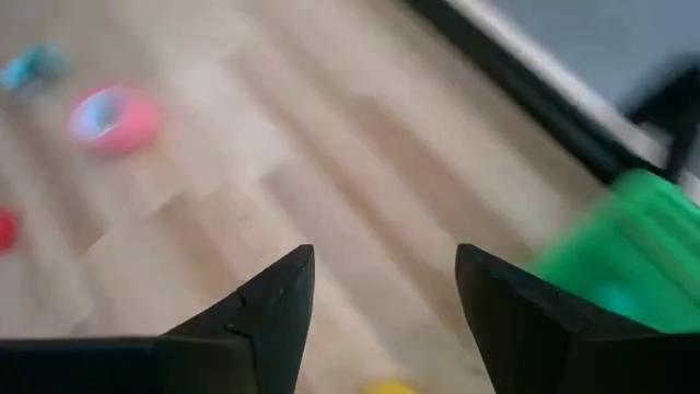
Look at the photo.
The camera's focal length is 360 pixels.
Pixel (450, 292) and the green basket located at (623, 250): distance?

11.1 cm

Length of the straight line joining pixel (219, 108) and pixel (508, 293)?

29.4 cm

how far is pixel (487, 231) from pixel (32, 227) in real life

40.5 cm

camera to pixel (219, 108) longer than camera to the green basket located at (623, 250)? Reply YES or NO.

YES

In terms of depth, which comes first from the camera: pixel (32, 227) or pixel (450, 292)?

Pixel (450, 292)

